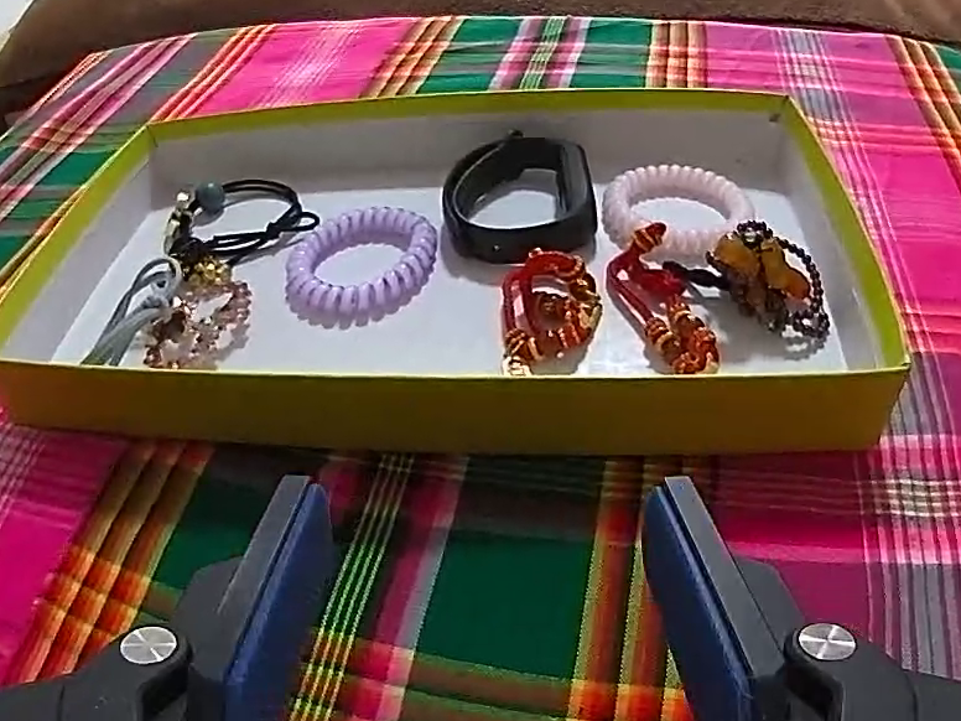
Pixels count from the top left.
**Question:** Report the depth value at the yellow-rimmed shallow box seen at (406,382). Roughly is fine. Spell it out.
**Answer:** Eighteen centimetres

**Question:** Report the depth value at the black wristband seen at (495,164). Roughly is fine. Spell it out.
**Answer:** Twenty-nine centimetres

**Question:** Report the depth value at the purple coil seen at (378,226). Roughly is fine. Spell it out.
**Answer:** Twenty-eight centimetres

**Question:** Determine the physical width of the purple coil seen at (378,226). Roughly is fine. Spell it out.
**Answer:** Five centimetres

